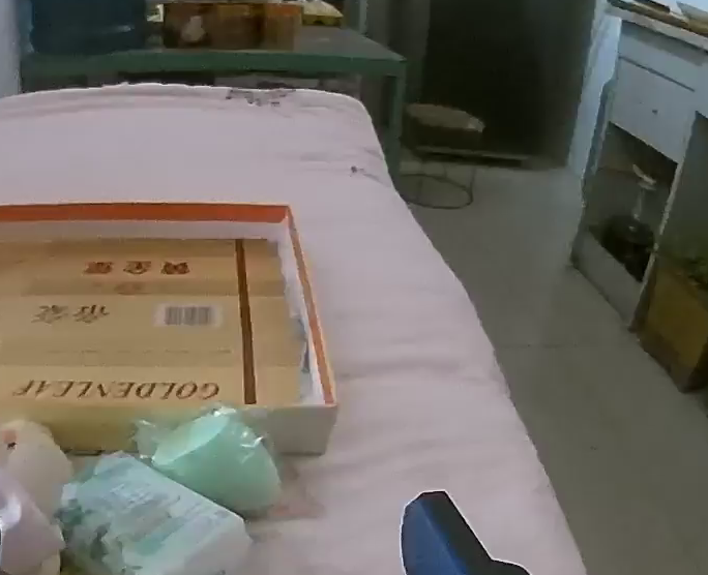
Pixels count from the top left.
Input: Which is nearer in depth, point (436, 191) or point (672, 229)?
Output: Point (672, 229)
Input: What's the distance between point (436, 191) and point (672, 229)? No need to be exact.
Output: 1.0 m
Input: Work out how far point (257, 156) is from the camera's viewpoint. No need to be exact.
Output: 0.7 m
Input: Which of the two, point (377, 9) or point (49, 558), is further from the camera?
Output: Point (377, 9)
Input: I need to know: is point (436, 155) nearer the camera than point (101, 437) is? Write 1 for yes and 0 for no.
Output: 0
